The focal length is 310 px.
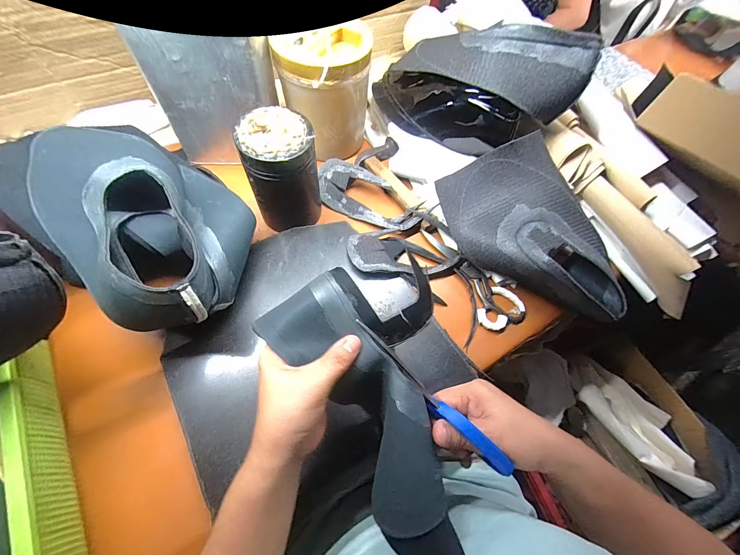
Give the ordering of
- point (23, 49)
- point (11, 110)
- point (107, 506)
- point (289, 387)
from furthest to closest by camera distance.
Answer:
point (11, 110)
point (23, 49)
point (107, 506)
point (289, 387)

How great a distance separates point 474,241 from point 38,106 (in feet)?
2.184

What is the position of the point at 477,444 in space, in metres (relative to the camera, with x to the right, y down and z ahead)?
(0.090, 0.140, 0.260)

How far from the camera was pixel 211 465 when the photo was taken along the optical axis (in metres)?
0.325

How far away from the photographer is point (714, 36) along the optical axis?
776mm

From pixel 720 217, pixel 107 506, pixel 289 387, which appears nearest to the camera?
pixel 289 387

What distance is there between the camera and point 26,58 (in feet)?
1.343

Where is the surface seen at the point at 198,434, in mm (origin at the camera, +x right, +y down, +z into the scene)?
(-186, 169, 336)

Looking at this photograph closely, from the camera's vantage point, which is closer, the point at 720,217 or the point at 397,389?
the point at 397,389

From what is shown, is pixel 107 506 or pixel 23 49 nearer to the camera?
pixel 107 506

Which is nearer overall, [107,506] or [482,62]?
[107,506]

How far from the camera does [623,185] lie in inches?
17.67

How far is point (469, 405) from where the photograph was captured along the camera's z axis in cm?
29.0

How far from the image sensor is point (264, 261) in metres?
0.433

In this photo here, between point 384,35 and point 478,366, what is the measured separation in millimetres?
661

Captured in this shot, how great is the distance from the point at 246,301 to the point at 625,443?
0.783 m

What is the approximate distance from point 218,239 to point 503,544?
15.70 inches

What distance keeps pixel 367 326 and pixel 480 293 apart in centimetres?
23.6

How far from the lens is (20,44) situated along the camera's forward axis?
0.395 metres

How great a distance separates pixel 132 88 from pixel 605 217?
783mm

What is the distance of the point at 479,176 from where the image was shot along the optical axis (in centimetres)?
44.0

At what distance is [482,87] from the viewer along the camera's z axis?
415 mm

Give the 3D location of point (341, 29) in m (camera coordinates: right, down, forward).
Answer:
(-0.041, -0.360, 0.452)
